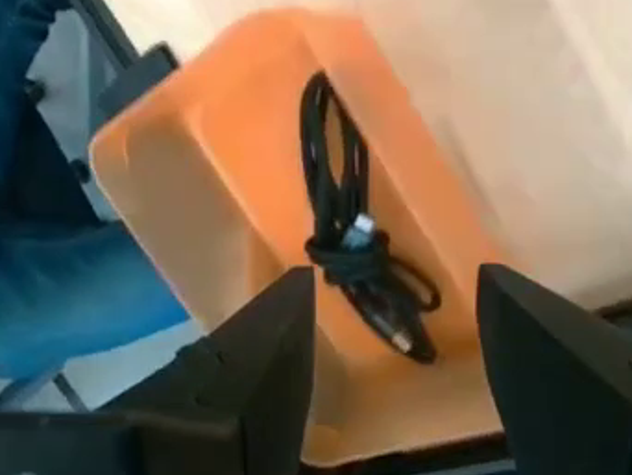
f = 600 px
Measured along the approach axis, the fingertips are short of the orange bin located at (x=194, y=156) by 20.0 centimetres.
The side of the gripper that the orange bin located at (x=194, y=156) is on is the left.
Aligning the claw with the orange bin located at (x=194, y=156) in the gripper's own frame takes 8.4 centimetres to the left and 4.0 centimetres down.
